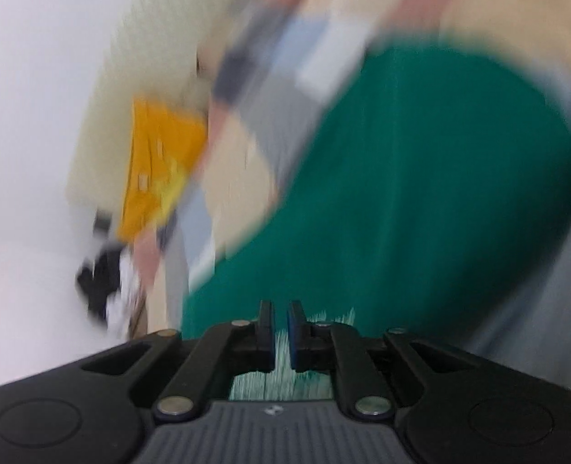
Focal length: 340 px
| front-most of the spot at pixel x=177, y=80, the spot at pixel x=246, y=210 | The spot at pixel x=246, y=210. |
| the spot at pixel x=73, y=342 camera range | 133.5 cm. |
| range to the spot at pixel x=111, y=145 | 123.3 cm. |
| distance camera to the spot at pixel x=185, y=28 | 103.6 cm. |
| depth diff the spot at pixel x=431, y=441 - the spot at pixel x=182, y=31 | -99.6 cm. |
